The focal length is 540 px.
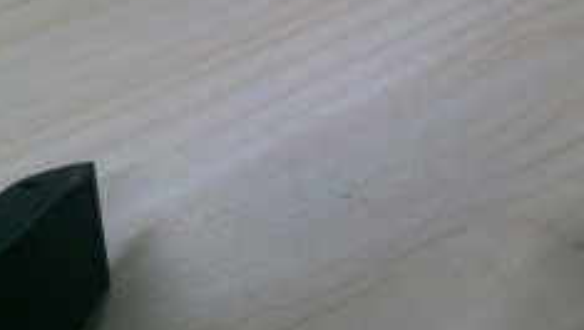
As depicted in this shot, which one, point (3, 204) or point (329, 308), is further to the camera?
point (329, 308)

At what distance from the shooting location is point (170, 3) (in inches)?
5.02

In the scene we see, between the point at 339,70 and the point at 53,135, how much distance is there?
61mm

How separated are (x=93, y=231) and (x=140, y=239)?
2.0 centimetres

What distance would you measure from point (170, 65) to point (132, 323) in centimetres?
5.5

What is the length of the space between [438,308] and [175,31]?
0.270 ft

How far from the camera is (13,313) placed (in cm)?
6.7

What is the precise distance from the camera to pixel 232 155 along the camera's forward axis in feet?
0.36

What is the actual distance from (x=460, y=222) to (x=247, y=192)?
4.1 centimetres

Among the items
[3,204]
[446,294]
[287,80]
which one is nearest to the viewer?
[3,204]

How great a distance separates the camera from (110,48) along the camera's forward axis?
123mm

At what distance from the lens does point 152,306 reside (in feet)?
0.32

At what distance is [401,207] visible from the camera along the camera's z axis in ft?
0.34

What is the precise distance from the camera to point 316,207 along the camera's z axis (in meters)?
0.10

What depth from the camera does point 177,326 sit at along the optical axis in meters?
0.10

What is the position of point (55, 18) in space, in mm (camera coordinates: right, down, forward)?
(-55, -34, 127)

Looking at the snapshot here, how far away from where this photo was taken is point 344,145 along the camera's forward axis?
10.9cm

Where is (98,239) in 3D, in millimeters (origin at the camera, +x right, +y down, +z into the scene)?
(-30, 11, 84)

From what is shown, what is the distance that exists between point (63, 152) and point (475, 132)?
0.276ft

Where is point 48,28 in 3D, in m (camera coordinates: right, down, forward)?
(-0.056, -0.031, 0.126)

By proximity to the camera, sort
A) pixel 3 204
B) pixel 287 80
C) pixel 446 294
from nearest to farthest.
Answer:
1. pixel 3 204
2. pixel 446 294
3. pixel 287 80

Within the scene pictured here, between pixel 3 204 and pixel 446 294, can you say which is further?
pixel 446 294
